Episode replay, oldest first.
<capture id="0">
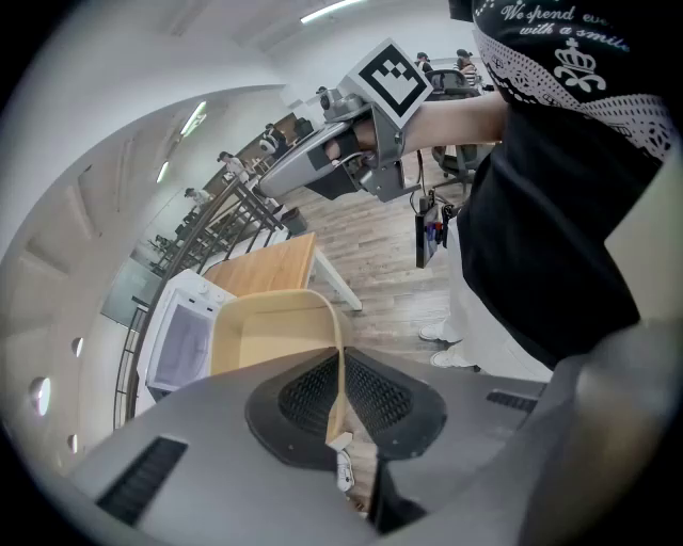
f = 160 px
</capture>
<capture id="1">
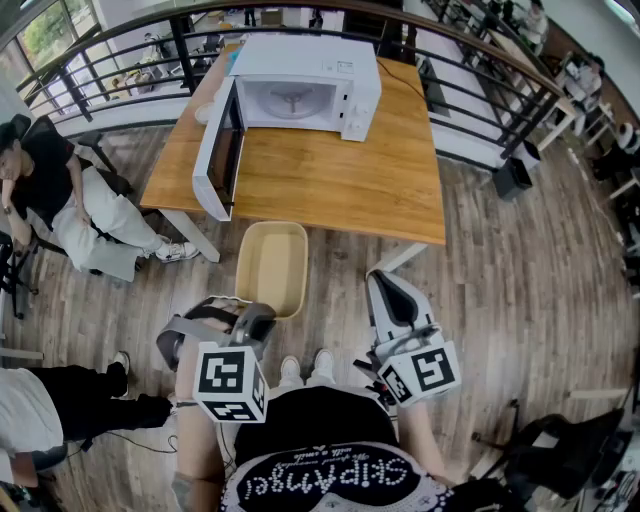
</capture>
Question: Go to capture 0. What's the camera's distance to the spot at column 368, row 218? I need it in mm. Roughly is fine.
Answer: 1659 mm

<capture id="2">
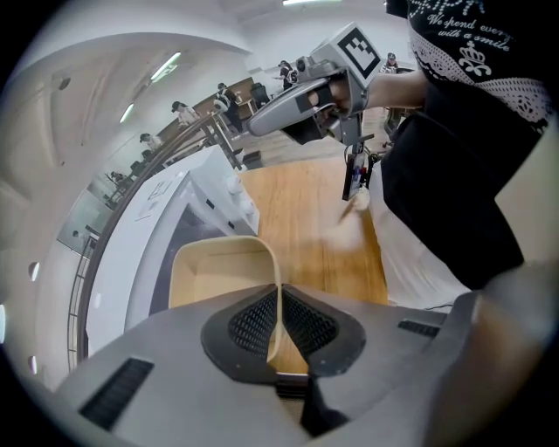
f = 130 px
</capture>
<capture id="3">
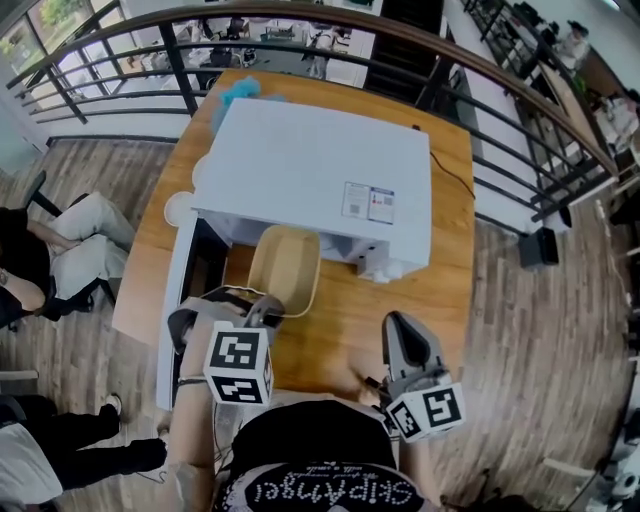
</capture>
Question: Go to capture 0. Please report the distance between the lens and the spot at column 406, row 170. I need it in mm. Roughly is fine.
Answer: 1858 mm

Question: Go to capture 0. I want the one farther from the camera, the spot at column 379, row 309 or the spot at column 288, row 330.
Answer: The spot at column 379, row 309

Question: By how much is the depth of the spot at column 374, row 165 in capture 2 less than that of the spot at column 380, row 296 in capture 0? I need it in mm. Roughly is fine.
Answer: 916 mm

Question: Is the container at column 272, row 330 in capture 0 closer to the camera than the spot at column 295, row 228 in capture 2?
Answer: Yes

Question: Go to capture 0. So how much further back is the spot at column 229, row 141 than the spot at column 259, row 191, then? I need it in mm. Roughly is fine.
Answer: 2935 mm

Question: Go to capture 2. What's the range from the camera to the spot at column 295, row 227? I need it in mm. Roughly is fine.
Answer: 371 mm

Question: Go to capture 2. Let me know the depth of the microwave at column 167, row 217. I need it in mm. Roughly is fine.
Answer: 150 mm

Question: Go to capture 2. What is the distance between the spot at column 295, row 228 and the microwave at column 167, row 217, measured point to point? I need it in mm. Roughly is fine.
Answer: 298 mm

